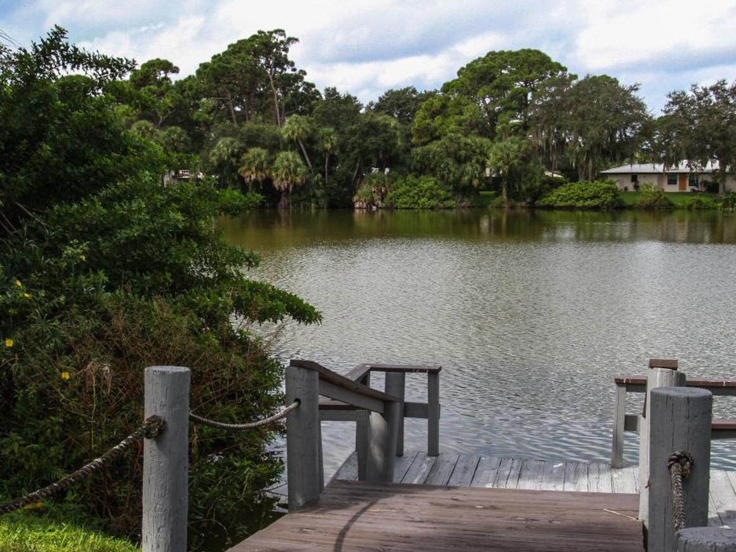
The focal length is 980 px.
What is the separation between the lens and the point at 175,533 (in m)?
4.40

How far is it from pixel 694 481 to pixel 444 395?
33.3 ft

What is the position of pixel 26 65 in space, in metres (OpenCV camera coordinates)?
(-3.62, -2.23, 10.24)

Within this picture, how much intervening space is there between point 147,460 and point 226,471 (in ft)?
12.8

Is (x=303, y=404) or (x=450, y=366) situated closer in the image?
(x=303, y=404)

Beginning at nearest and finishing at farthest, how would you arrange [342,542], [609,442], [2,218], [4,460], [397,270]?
[342,542]
[4,460]
[2,218]
[609,442]
[397,270]

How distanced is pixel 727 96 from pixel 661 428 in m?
80.5

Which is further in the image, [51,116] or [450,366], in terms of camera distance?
[450,366]

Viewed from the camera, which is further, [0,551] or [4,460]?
[4,460]

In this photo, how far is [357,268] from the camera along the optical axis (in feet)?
101

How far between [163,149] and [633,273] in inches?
831

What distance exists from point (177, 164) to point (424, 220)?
159ft

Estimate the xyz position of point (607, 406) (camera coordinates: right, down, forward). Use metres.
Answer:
(3.17, 1.74, 13.23)

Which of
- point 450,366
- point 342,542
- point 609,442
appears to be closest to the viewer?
point 342,542

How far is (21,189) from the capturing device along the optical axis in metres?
9.67

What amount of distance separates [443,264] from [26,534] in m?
26.5

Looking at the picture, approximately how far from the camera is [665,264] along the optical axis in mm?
32637

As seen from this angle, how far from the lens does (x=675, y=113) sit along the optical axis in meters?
79.5

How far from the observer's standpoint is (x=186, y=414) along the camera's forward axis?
435cm

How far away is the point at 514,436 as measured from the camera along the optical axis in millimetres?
11770

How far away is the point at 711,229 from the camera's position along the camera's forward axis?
5391cm

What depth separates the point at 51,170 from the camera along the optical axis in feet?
32.5

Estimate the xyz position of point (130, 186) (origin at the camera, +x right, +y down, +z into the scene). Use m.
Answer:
(-2.42, -0.91, 9.88)
